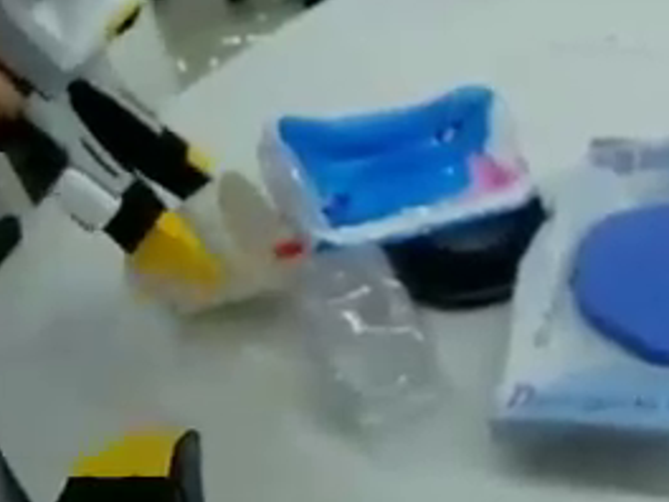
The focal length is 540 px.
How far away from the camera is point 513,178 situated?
0.928ft

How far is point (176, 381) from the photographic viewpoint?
29.7 cm

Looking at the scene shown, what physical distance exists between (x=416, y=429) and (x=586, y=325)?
8.9 cm

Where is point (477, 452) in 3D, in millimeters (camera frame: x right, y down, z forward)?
(55, 85, 208)

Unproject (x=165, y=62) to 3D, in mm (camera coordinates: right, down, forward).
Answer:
(-737, -738, 2066)

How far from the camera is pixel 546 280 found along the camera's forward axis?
24.1 centimetres

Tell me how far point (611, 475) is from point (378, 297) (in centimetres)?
12.1

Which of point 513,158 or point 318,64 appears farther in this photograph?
point 318,64

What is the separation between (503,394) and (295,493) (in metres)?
0.103

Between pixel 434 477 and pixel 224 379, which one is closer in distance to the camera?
pixel 434 477

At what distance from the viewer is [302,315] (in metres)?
0.305

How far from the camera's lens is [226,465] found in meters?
0.246

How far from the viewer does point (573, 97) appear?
1.273 feet

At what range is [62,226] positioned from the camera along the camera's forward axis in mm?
500

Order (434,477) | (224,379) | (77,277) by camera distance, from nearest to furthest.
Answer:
1. (434,477)
2. (224,379)
3. (77,277)

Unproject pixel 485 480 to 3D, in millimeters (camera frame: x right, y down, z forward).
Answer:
(55, 94, 198)

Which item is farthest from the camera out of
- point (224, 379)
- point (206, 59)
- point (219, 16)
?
point (219, 16)

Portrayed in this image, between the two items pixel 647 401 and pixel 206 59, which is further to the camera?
pixel 206 59

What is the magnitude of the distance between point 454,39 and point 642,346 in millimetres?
449

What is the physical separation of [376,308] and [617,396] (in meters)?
0.104

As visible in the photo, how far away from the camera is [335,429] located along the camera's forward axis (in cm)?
24.2

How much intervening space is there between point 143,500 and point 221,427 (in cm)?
18.4

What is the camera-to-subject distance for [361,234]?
24.9 centimetres
